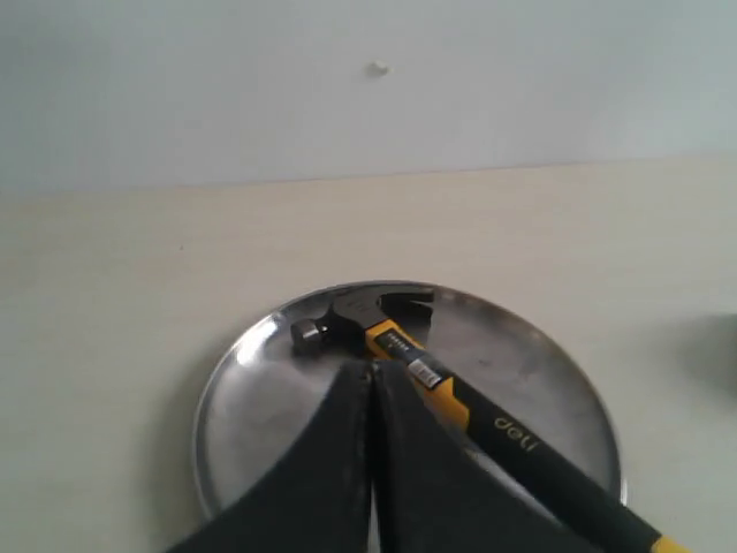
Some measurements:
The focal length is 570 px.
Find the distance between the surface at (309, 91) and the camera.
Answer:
22.5 inches
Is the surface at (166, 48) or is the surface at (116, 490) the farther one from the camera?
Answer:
The surface at (166, 48)
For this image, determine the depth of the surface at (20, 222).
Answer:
21.4 inches
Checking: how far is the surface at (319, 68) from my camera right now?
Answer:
22.0 inches
